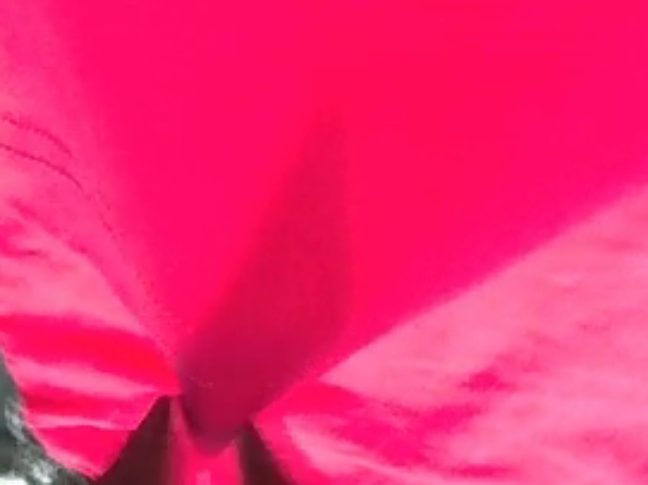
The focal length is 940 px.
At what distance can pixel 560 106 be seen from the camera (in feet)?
0.482

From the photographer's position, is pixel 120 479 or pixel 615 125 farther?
pixel 615 125

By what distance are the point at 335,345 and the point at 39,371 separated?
0.095m

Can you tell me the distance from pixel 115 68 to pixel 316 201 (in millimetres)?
42

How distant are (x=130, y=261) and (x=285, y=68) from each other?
6.5cm

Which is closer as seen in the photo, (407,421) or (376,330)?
(376,330)

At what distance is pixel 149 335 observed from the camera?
0.223 meters

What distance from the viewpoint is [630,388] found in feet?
0.624

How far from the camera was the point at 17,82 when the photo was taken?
17.3 centimetres

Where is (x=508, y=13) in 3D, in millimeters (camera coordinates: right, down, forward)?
(26, -33, 139)

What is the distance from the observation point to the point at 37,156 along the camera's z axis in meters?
0.187

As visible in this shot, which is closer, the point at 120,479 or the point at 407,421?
the point at 120,479

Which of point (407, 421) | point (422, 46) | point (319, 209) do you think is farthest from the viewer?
point (407, 421)

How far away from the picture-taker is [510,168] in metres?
0.157

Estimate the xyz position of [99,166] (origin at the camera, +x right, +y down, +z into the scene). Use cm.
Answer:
(-4.4, -1.5, 17.9)

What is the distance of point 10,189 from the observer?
0.650 ft

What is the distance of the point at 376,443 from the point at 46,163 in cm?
10.2

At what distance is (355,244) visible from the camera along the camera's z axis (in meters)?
0.175

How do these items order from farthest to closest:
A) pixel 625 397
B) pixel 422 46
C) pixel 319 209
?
pixel 625 397 > pixel 319 209 > pixel 422 46

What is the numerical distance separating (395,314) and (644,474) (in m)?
0.070

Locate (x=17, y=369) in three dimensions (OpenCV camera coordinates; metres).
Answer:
(-0.086, 0.036, 0.254)

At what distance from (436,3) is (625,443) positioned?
4.37 inches

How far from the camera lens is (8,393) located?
28.9 cm
